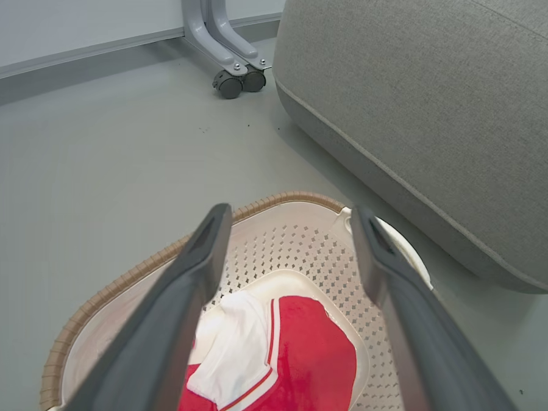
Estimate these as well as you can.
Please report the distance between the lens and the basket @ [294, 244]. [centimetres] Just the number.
38.0

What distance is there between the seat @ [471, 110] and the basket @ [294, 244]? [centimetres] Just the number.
24.8

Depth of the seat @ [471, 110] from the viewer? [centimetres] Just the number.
30.1

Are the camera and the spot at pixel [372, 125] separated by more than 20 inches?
no

